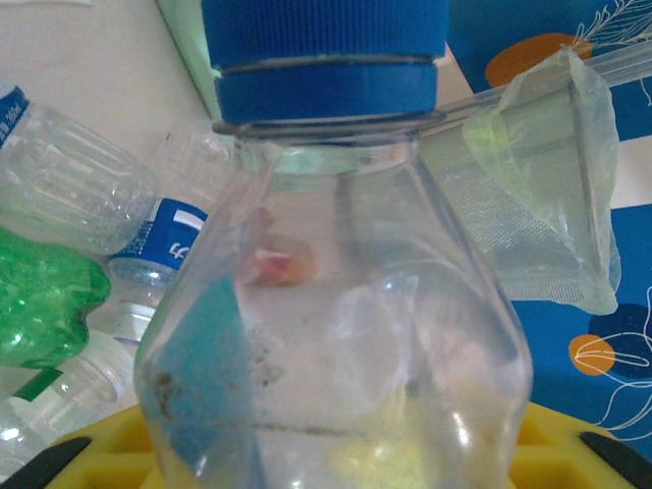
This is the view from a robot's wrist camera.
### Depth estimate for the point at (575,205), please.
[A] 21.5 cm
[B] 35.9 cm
[B] 35.9 cm

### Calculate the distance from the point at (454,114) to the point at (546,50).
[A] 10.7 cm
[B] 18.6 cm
[B] 18.6 cm

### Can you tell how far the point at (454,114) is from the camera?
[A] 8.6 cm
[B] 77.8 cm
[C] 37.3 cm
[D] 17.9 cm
[B] 77.8 cm

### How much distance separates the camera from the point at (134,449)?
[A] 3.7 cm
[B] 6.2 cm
[B] 6.2 cm

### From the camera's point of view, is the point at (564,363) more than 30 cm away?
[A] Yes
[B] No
[A] Yes

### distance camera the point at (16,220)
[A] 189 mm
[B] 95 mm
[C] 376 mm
[A] 189 mm

